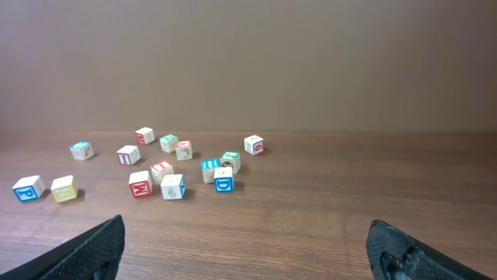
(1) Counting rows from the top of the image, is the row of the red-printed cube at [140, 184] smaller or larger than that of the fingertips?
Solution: smaller
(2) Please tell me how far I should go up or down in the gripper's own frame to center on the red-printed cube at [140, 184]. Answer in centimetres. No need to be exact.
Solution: 17 centimetres down
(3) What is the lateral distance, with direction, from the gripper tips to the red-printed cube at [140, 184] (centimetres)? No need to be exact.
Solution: 18 centimetres to the left
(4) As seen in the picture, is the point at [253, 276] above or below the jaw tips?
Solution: below
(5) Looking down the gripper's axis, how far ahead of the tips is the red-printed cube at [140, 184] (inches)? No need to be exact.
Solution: about 11 inches
